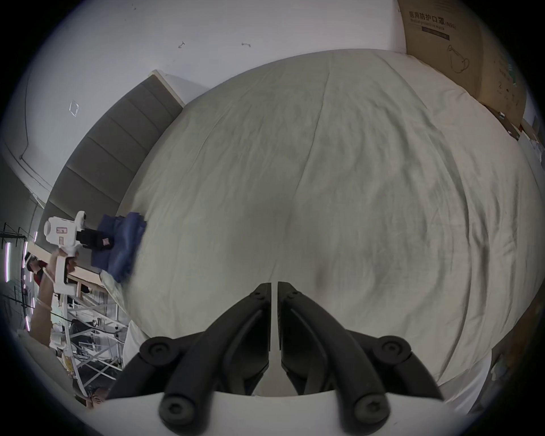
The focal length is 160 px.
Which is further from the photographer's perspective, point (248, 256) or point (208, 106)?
point (208, 106)

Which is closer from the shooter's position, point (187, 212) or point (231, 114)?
point (187, 212)

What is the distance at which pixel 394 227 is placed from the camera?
13.2 cm

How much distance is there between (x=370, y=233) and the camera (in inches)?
5.50

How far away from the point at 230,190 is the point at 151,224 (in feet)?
0.727

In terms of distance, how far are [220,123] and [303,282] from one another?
0.416 m

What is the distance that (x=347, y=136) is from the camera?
199 mm

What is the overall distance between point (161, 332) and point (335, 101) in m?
0.512

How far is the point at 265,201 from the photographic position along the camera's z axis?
20.1 centimetres

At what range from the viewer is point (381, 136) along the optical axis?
17.8 centimetres

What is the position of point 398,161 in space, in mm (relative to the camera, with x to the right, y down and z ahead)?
(159, -71, 155)

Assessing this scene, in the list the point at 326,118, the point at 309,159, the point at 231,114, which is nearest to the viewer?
the point at 309,159

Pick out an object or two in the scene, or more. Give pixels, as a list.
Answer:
- cardboard box (460, 45)
- shirt (123, 244)

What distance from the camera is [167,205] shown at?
0.292 meters

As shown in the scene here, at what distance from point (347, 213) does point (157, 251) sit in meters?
0.312

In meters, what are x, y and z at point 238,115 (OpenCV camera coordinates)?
(-0.084, -0.255, 0.345)

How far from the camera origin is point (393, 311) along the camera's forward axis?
0.332 ft

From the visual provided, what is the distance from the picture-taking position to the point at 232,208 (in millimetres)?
217
